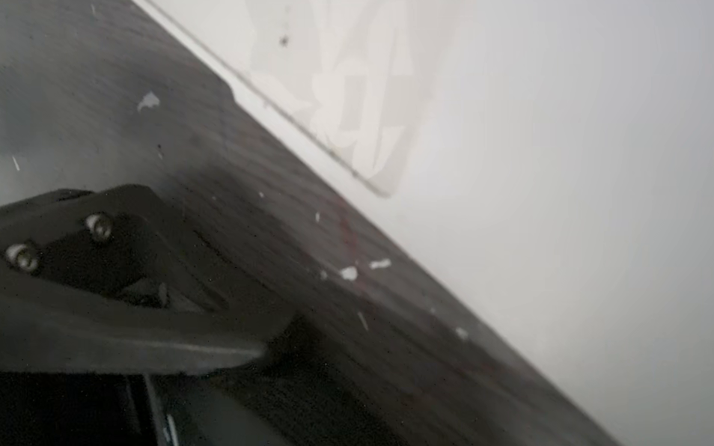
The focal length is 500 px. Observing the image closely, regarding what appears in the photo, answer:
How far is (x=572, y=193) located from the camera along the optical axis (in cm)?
5.8

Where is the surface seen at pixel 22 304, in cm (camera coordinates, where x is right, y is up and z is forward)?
(-6.9, -1.6, 9.9)

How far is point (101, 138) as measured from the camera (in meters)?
0.17

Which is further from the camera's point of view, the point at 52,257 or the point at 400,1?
the point at 52,257

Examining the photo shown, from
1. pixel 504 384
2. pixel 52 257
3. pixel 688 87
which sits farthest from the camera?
pixel 52 257

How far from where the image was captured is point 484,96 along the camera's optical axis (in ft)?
0.21

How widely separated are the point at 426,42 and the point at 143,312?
76 millimetres

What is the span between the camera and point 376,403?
9.7cm

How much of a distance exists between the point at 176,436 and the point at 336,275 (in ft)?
0.18

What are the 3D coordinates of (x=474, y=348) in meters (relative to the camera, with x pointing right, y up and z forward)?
(0.018, -0.019, 0.078)

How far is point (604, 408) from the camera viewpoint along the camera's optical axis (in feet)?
0.20

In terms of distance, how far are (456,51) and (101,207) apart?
0.343 feet

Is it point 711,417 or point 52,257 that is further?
point 52,257

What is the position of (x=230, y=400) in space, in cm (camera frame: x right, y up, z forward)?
(-2.4, -3.2, 9.2)

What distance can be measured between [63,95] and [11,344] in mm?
122

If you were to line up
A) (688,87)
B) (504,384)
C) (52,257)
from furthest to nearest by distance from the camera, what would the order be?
(52,257) → (504,384) → (688,87)

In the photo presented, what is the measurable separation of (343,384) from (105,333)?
0.05 meters

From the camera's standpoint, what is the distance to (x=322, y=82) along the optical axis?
8.3cm

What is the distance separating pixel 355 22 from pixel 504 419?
0.197ft

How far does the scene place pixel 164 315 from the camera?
104mm

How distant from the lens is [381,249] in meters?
0.09

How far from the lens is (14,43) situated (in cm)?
22.8

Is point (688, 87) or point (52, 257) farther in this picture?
point (52, 257)
